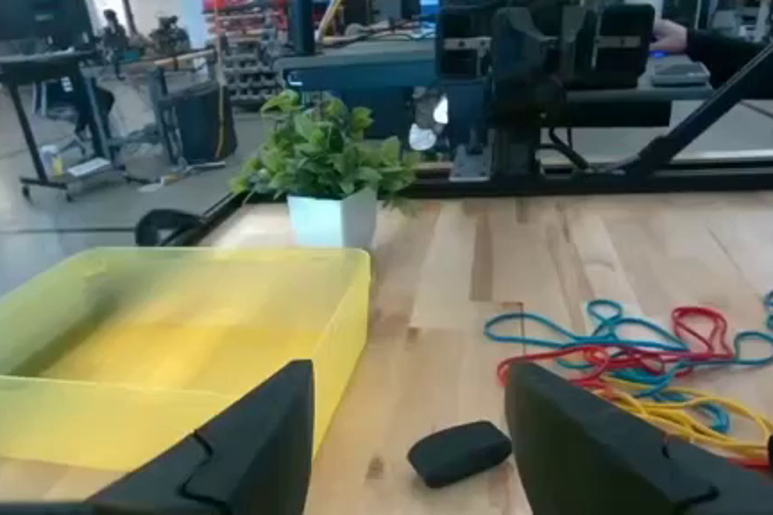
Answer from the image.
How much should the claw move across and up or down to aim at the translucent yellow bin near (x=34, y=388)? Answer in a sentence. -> Centering the claw on the translucent yellow bin means moving it 0.180 m left and 0.099 m down.
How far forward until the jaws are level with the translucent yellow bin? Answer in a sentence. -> The remaining forward travel before the fingers are even with the translucent yellow bin is 0.167 m.
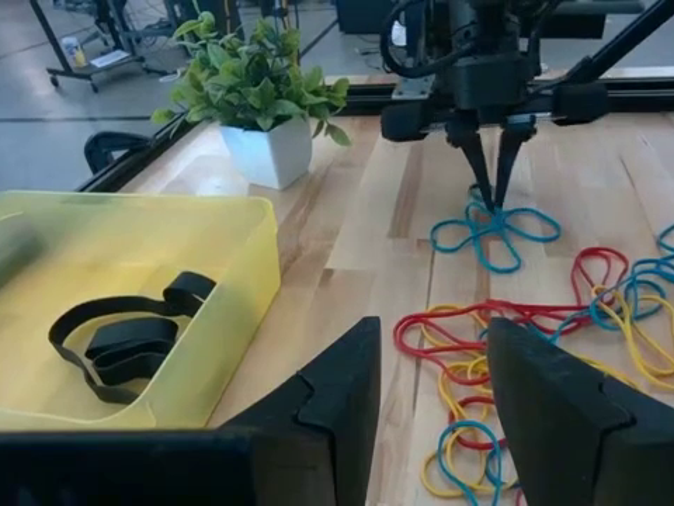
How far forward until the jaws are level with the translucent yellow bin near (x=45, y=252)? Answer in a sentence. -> The remaining forward travel before the fingers are even with the translucent yellow bin is 0.274 m.
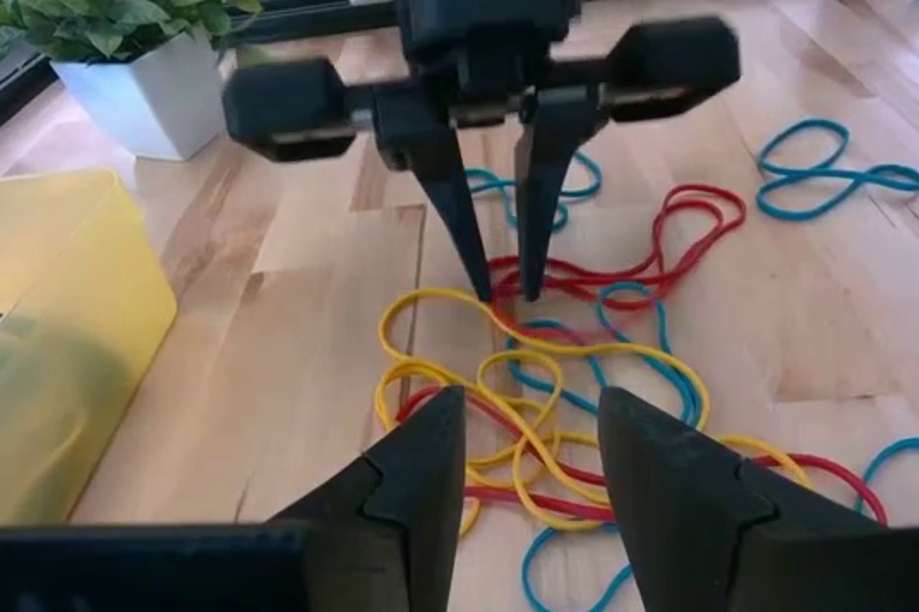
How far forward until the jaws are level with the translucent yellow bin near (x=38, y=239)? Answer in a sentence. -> The remaining forward travel before the fingers are even with the translucent yellow bin is 0.149 m.
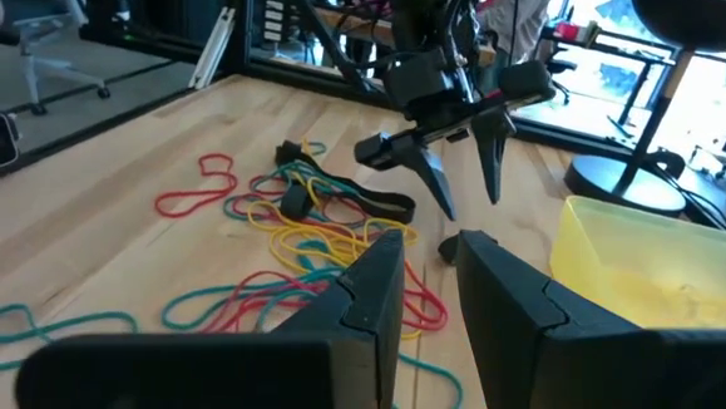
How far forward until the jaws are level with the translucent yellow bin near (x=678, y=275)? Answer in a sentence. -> The remaining forward travel before the fingers are even with the translucent yellow bin is 0.248 m.
